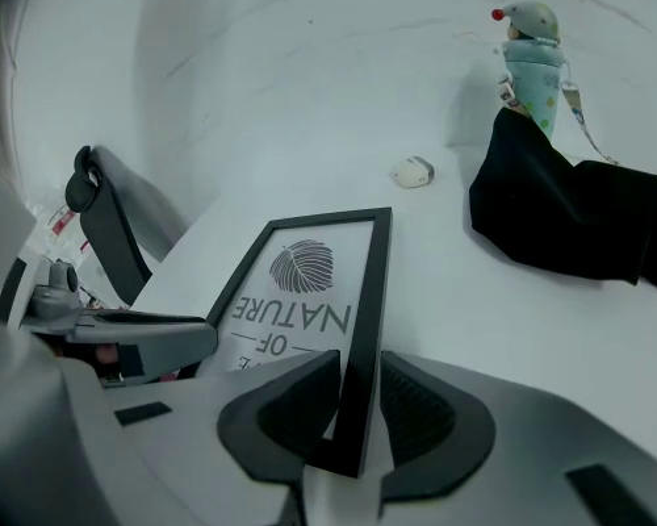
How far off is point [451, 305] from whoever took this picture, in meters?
0.122 meters

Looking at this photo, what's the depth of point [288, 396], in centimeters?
6.7 centimeters

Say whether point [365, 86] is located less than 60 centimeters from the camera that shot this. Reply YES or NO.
YES

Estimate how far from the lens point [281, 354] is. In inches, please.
5.4 inches

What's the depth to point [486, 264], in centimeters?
12.8 centimeters

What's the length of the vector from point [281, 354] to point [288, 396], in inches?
2.9 inches

